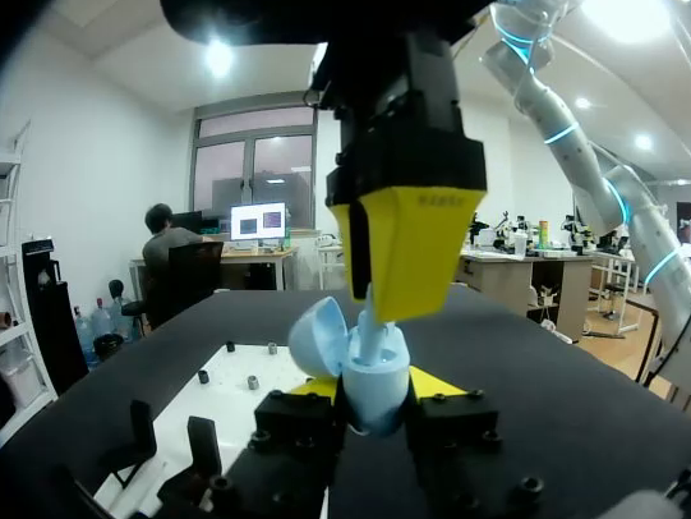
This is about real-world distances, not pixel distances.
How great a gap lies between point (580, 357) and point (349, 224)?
1.159 ft

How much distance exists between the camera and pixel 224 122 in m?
2.768

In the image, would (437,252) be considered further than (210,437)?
No

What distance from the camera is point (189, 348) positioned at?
330 millimetres

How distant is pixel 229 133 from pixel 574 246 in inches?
143.13

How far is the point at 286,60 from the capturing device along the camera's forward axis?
6.274 ft

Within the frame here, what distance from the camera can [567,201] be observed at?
2573 mm

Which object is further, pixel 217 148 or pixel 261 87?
pixel 217 148

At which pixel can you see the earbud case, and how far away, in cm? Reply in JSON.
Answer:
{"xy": [374, 384], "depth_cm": 9.2}

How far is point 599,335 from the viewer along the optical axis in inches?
55.42

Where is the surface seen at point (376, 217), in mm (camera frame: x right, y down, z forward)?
(7, -10, 64)

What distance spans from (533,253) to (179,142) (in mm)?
3794

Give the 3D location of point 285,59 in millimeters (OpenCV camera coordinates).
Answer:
(-594, -1792, 1888)

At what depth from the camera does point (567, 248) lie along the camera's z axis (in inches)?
58.94

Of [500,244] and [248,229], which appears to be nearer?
[500,244]

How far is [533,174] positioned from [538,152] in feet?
1.097

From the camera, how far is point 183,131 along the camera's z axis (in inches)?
105.02

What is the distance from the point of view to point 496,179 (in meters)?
2.563
